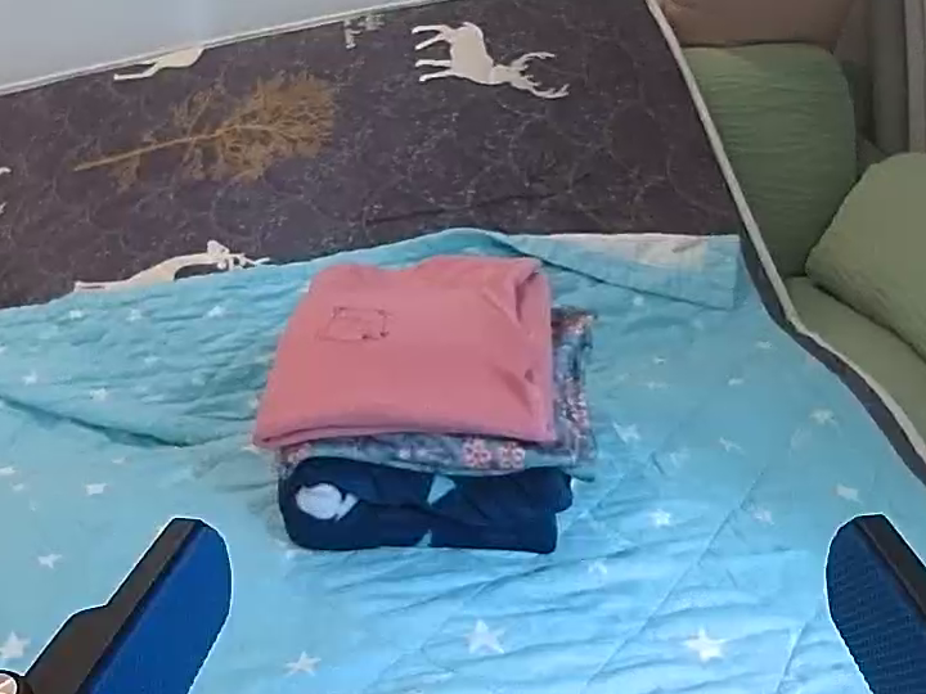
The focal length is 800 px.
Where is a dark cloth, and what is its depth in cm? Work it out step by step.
Pixel: (477, 512)
Edge pixels: (279, 502), (567, 507)
Size in pixels = sqrt((567 - 279)^2 + (507 - 502)^2) = 288 px
Real size ≈ 19.5 cm
Depth = focal length * real size / size in pixels = 800 * 19.5 / 288 = 54.2 cm
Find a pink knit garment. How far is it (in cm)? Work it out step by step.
Pixel: (443, 343)
Edge pixels: (277, 353), (551, 349)
Size in pixels = sqrt((551 - 277)^2 + (353 - 349)^2) = 274 px
Real size ≈ 18.6 cm
Depth = focal length * real size / size in pixels = 800 * 18.6 / 274 = 54.3 cm
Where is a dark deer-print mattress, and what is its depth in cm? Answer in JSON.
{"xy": [527, 106], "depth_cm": 123.5}
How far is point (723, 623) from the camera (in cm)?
47.4
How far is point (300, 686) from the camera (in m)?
0.391
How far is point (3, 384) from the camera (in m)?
0.860
